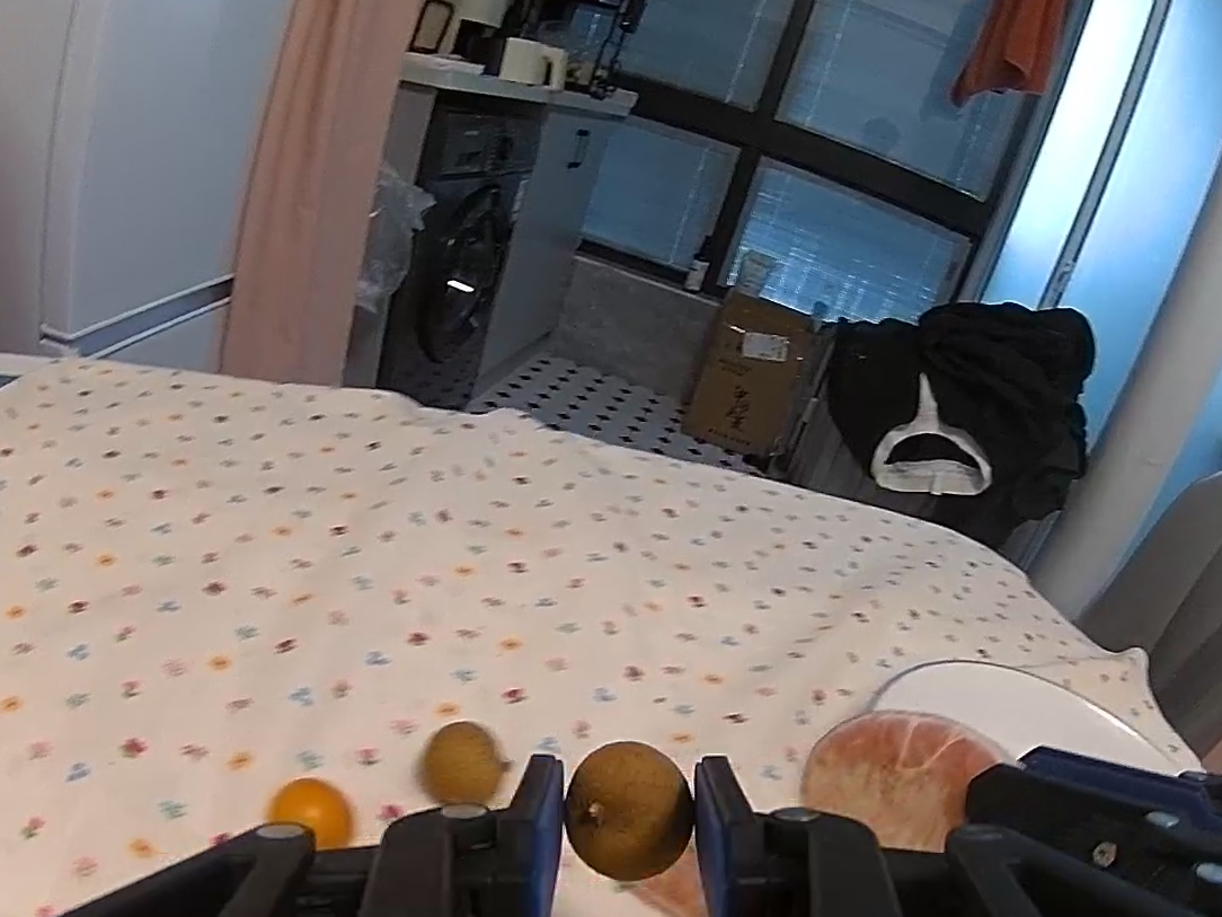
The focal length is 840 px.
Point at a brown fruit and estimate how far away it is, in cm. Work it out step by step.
Position in the image: (628, 809)
Endpoints: (629, 741), (629, 882)
Size in the image = 882 - 741 = 141 px
Actual size ≈ 2.5 cm
Distance = focal length × actual size / size in the image = 840 × 2.5 / 141 = 14.9 cm
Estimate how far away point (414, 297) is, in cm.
160.3
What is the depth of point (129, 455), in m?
0.356
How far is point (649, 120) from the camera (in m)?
2.508
